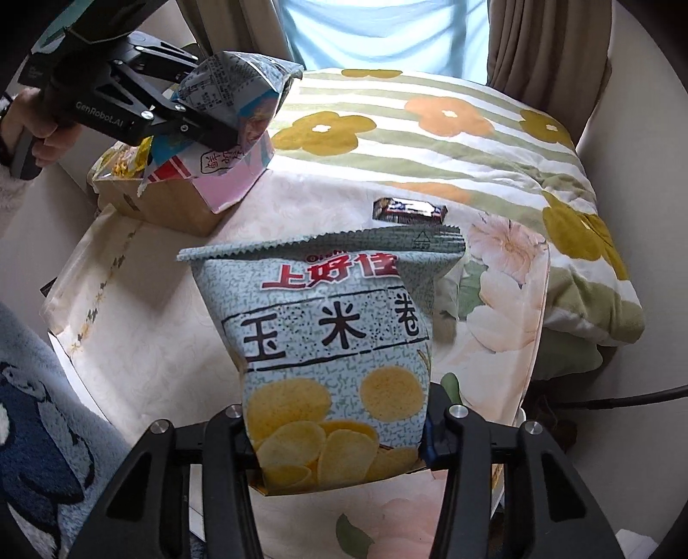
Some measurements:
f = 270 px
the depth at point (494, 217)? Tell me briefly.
Estimated at 0.254 meters.

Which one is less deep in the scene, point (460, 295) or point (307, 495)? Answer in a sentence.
The closer one is point (307, 495).

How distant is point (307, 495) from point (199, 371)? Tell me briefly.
Roughly 0.151 meters.

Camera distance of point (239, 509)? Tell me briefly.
0.042 meters, roughly.

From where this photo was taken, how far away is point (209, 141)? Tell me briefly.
About 0.127 meters.

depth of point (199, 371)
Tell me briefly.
Roughly 0.221 meters.

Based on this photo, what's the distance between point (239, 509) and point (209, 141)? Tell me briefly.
About 0.178 meters.

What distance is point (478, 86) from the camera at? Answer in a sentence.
I'd estimate 0.715 meters.

